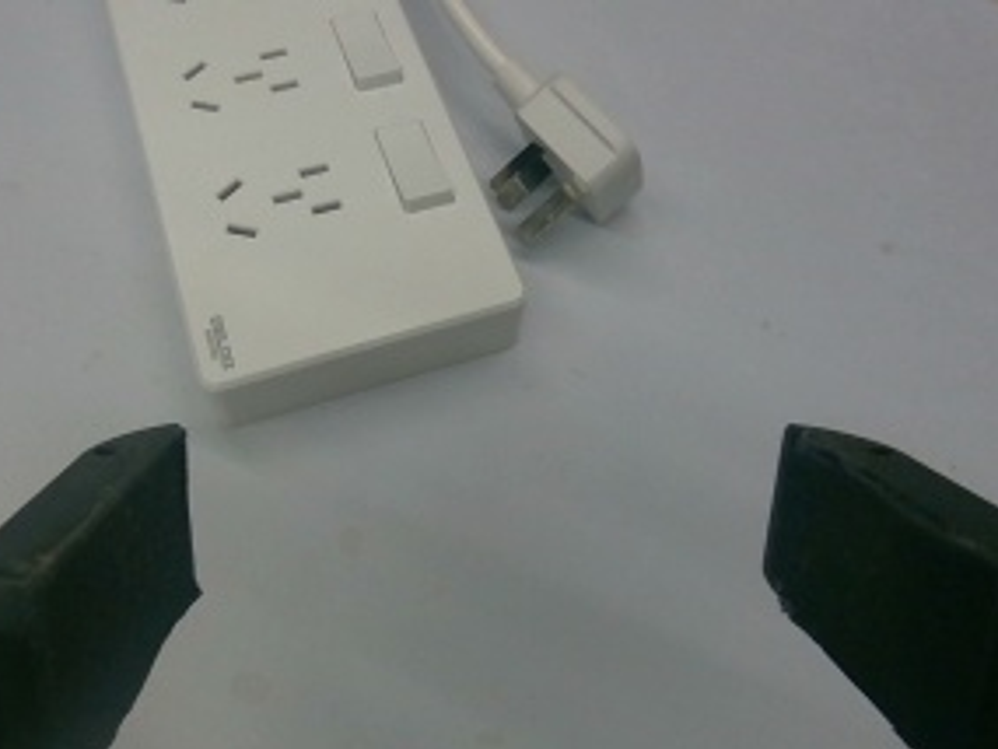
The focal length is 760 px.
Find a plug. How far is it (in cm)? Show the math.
Position in the image: (583, 152)
Endpoints: (519, 105), (595, 218)
Apparent span = √((595 - 519)² + (218 - 105)²) = 136 px
Actual span ≈ 3.9 cm
Depth = focal length × actual span / apparent span = 760 × 3.9 / 136 = 21.8 cm
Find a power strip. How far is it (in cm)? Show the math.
Position in the image: (351, 288)
Endpoints: (162, 214), (455, 143)
Apparent span = √((455 - 162)² + (214 - 143)²) = 301 px
Actual span ≈ 8.2 cm
Depth = focal length × actual span / apparent span = 760 × 8.2 / 301 = 20.7 cm
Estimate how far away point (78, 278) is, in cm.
22.1
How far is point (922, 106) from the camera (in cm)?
25.2
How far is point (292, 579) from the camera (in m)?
0.191
